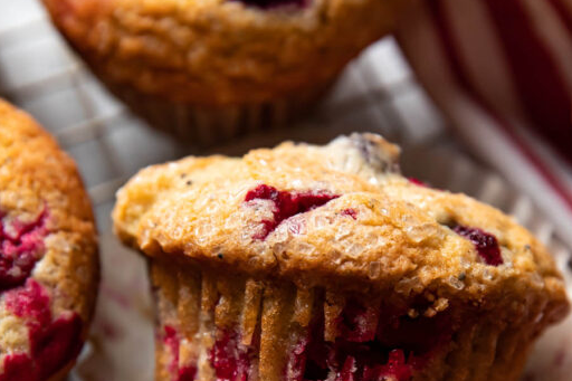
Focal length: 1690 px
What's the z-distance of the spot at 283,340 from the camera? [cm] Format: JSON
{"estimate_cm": 30.0}

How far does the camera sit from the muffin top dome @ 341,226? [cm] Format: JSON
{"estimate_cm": 28.7}

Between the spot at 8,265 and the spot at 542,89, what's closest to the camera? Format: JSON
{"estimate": "spot at 8,265"}

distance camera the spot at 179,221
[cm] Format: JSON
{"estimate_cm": 29.7}

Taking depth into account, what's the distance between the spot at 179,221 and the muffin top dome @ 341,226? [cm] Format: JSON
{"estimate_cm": 3.0}

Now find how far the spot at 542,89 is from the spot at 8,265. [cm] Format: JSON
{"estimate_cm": 13.9}

